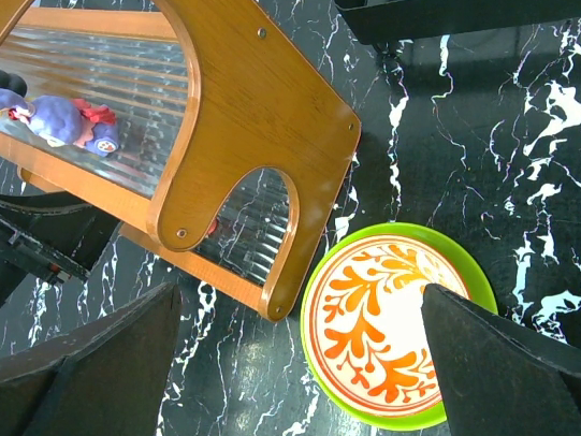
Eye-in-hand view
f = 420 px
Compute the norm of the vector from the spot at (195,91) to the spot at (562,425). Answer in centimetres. 21.5 cm.
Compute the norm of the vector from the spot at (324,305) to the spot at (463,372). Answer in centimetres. 20.1 cm.
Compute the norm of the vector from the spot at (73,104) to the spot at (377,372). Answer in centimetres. 27.3 cm.
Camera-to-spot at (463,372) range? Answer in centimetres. 10.7 cm.
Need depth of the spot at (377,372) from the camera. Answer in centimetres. 29.2 cm.
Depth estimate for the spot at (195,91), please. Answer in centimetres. 22.9 cm.
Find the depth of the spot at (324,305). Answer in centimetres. 30.5 cm.
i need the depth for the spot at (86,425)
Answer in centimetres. 8.4 cm.
